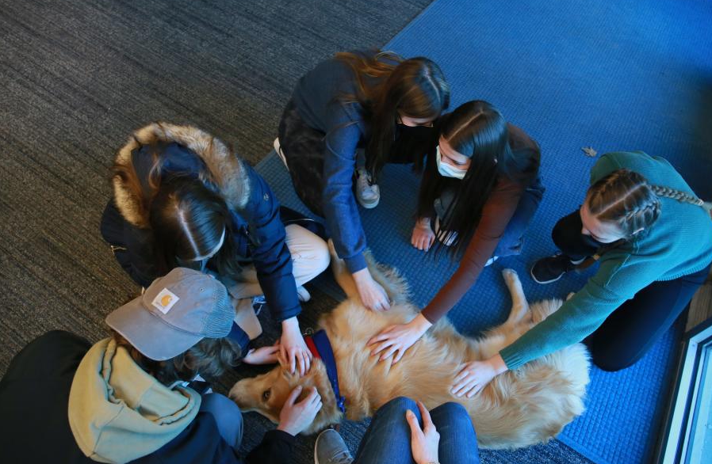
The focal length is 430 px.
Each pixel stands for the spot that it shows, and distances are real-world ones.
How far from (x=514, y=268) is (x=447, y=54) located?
135cm

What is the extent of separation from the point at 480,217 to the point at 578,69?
5.38 ft

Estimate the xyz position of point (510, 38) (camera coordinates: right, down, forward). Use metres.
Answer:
(0.94, -1.19, 2.63)

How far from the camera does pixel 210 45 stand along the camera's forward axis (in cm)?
251

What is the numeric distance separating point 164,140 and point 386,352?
989 millimetres

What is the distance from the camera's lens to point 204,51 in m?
2.48

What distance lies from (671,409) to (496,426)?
761 mm

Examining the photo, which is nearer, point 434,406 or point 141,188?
point 141,188

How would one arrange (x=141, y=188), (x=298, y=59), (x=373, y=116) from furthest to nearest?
(x=298, y=59) > (x=373, y=116) > (x=141, y=188)

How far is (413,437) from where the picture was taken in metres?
1.22

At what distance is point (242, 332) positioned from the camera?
5.18 ft

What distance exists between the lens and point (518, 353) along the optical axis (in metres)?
1.44

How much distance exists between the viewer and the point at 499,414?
1.44 m

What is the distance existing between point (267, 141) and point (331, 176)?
876mm

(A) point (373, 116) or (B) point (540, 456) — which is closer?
(A) point (373, 116)

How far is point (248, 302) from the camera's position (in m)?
1.69

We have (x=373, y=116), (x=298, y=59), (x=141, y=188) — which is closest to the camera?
(x=141, y=188)

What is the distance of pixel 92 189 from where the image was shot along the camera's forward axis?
2.02m

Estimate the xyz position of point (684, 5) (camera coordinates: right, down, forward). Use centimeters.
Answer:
(222, -153, 292)

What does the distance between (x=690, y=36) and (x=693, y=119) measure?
750mm

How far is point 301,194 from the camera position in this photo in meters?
1.82

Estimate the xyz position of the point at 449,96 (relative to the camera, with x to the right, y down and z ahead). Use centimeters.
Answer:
(28, -41, 128)
